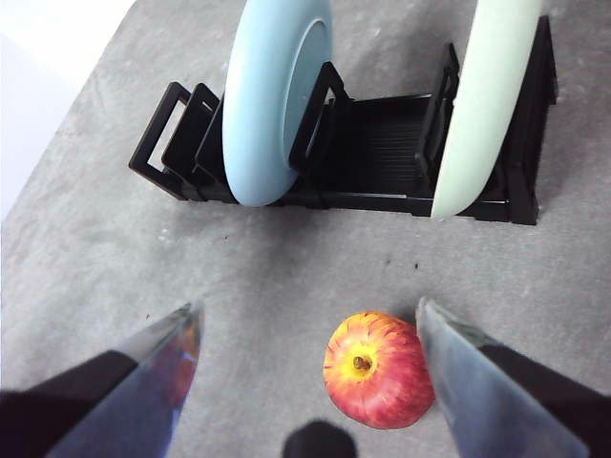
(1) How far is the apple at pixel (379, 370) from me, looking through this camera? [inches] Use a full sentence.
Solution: The z-distance from the camera to the apple at pixel (379, 370) is 10.0 in.
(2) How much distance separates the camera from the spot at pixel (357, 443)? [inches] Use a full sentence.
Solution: Measured from the camera, the spot at pixel (357, 443) is 12.1 in away.
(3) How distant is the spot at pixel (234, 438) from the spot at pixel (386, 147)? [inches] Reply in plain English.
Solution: Straight-line distance, the spot at pixel (386, 147) to the spot at pixel (234, 438): 11.3 in.
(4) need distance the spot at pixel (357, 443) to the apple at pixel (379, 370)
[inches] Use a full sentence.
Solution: The real-world distance between the spot at pixel (357, 443) and the apple at pixel (379, 370) is approximately 3.4 in.
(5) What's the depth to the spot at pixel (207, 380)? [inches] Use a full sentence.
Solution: The camera sees the spot at pixel (207, 380) at a depth of 15.5 in.
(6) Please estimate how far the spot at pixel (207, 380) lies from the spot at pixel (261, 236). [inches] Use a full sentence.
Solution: As the crow flies, the spot at pixel (207, 380) to the spot at pixel (261, 236) is 5.7 in.
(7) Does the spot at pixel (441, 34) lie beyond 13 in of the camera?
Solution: Yes.
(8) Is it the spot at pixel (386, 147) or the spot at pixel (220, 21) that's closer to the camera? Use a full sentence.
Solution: In the depth comparison of the spot at pixel (386, 147) and the spot at pixel (220, 21), the closer one is the spot at pixel (386, 147).
